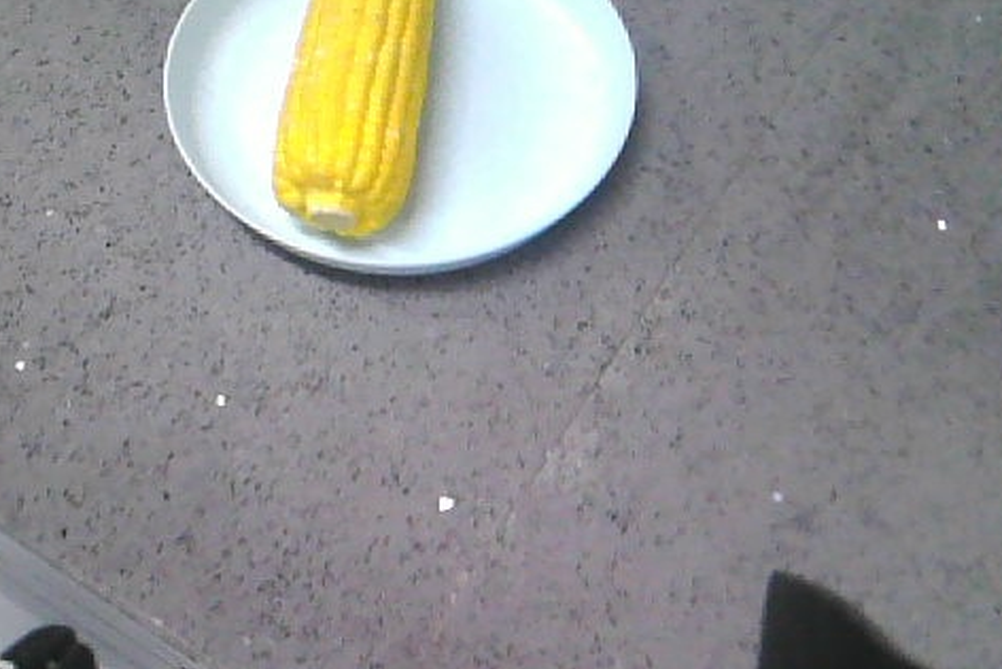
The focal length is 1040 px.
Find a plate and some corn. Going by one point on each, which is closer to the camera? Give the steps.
Plate: pixel (529, 115), depth ≈ 42.6 cm
Corn: pixel (359, 81), depth ≈ 37.4 cm
Depths: 37.4 < 42.6
Closer to the camera: corn
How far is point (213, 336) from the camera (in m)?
0.38
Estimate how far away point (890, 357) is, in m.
0.38
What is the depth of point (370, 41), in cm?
38.1
